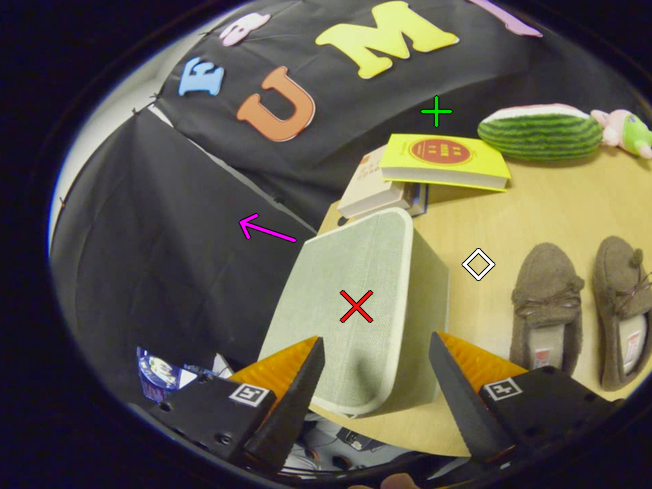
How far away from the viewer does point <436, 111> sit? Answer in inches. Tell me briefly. The camera sees point <436, 111> at a depth of 19.0 in.
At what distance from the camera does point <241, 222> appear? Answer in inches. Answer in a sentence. As far as I can tell, point <241, 222> is 41.5 in from the camera.
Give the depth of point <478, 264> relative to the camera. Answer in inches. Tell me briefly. Point <478, 264> appears at a camera distance of 11.8 in.
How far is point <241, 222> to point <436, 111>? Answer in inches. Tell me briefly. The distance separating point <241, 222> and point <436, 111> is roughly 38.5 in.
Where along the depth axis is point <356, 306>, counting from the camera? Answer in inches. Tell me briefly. In camera coordinates, point <356, 306> has a depth of 7.8 in.
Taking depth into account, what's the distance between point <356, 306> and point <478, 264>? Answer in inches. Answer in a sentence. In the real scene, point <356, 306> and point <478, 264> are separated by 9.5 in, point to point.
